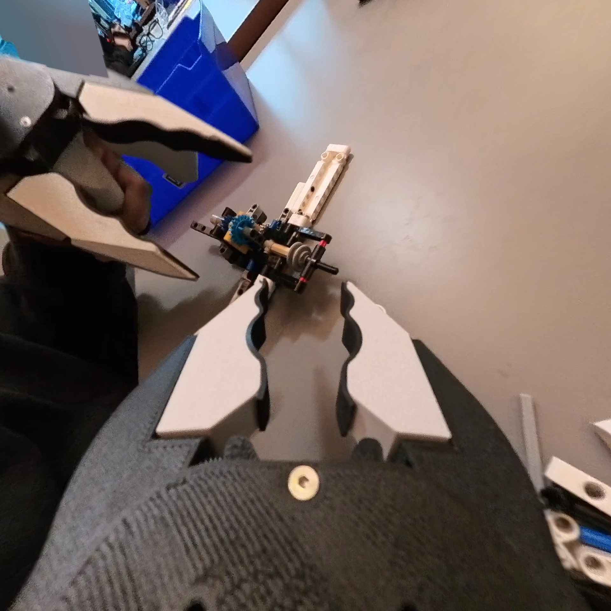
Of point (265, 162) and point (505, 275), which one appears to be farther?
point (265, 162)

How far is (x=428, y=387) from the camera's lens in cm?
7.4

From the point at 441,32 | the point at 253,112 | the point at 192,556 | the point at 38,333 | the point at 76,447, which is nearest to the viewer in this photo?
the point at 192,556

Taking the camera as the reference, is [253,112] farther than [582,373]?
Yes

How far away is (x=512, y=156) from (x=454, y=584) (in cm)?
20.0

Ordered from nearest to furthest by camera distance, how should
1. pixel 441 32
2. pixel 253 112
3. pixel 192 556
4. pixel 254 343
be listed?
pixel 192 556 < pixel 254 343 < pixel 441 32 < pixel 253 112

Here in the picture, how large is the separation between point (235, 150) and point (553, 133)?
7.23 inches

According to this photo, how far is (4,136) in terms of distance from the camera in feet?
0.447

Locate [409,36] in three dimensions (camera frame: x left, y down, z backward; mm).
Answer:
(-98, -254, -243)

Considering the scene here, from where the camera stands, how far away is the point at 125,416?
66 millimetres

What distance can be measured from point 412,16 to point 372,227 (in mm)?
237

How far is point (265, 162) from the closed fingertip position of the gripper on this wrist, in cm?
22.8

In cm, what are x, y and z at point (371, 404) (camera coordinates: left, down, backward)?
(-1.8, 2.7, -6.9)

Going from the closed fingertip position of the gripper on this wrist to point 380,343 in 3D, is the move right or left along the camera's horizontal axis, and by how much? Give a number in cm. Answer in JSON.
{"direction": "right", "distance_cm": 2.6}

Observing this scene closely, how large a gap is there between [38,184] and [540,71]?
0.302 m

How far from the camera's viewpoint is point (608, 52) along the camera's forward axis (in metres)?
0.142

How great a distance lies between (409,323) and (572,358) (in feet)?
0.224

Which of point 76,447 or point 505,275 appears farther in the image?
point 76,447

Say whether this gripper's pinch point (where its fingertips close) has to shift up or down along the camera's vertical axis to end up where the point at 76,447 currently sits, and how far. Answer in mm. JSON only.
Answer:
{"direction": "down", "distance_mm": 150}

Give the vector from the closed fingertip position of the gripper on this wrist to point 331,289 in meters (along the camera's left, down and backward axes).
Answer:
(-0.019, 0.002, -0.038)

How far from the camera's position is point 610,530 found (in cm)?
8.5

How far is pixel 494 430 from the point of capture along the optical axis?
0.063 meters

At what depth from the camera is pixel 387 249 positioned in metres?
0.177

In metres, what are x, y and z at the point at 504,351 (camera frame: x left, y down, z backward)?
(-0.095, 0.022, -0.122)

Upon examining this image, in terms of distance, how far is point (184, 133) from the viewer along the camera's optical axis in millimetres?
157

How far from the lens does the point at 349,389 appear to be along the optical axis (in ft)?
0.239

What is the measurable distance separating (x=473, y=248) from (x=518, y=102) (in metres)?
0.103
